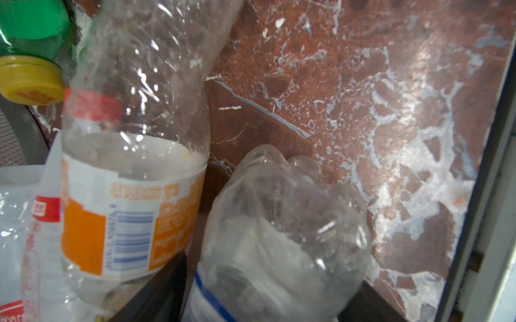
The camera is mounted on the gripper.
Where's the orange-labelled bottle at (131, 195) relative to the claw, left or right?

left

Up or down from the gripper's aim in the wrist cam: how far to the orange-labelled bottle at (131, 195)? Use centimetres.

4.6 up

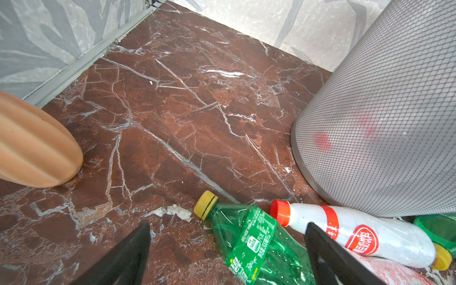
Where's the green bottle at (252, 244) relative to the claw, left or right?

right

Up or down from the gripper's aim in the wrist cam: how far to the green bottle at (252, 244)? Use centimetres.

7.9 down

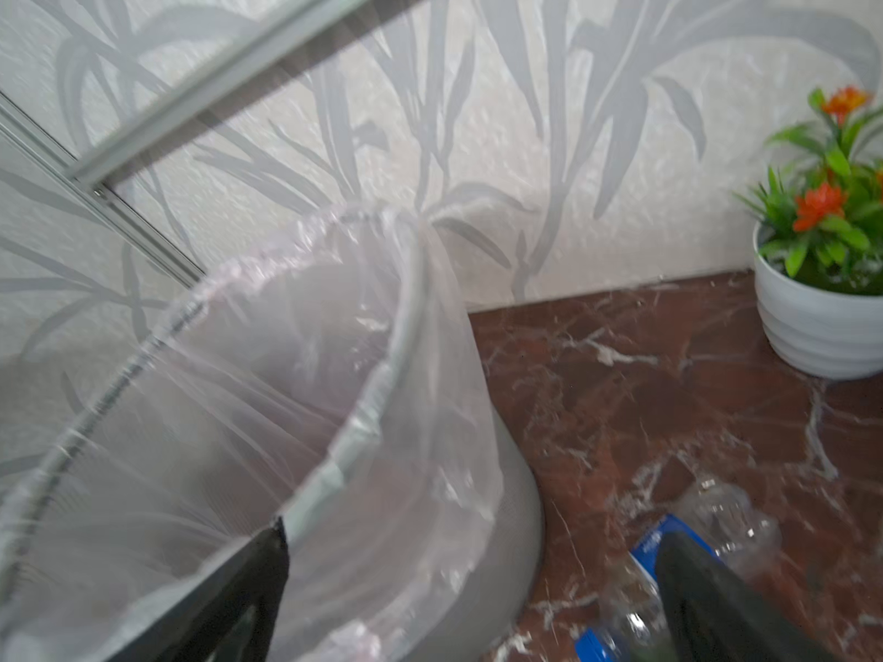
Where's the white flower pot at (845, 331) relative to the claw, left or right?

right

